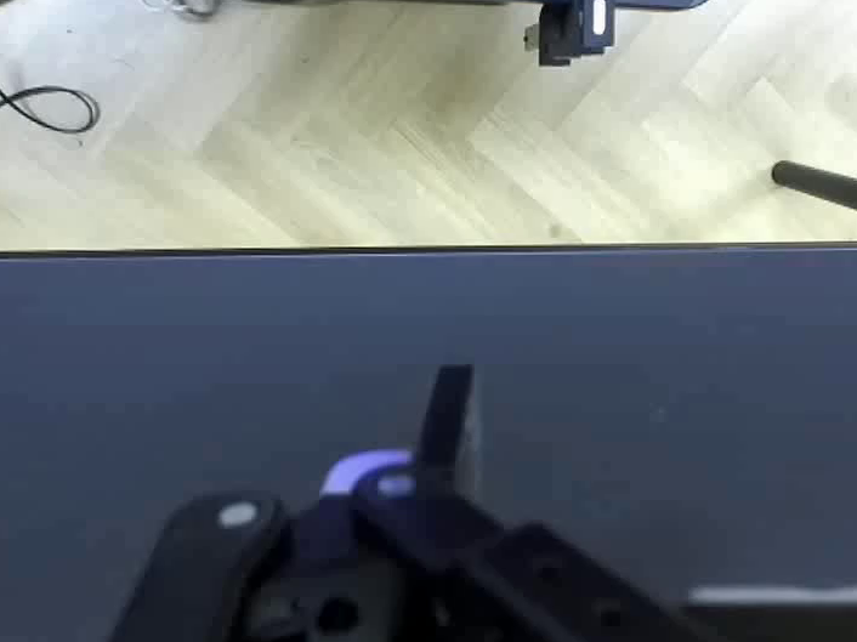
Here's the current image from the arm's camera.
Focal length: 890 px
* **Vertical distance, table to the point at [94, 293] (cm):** 0.0
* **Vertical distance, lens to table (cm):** 59.6
